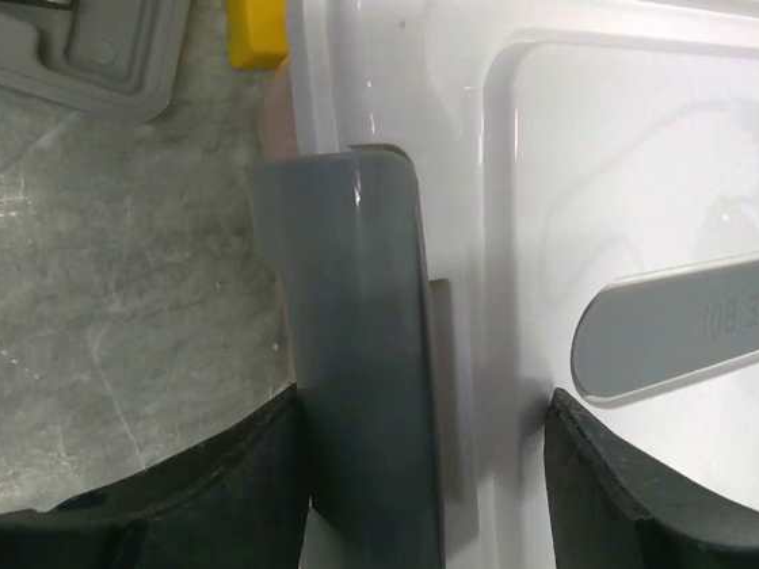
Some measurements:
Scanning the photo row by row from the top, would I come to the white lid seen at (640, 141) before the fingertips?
Yes.
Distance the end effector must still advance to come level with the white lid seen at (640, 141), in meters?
0.048 m along the approach axis.
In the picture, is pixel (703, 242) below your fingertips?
No.
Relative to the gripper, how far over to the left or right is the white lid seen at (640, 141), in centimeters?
Roughly 5.1 cm to the right for the white lid seen at (640, 141).
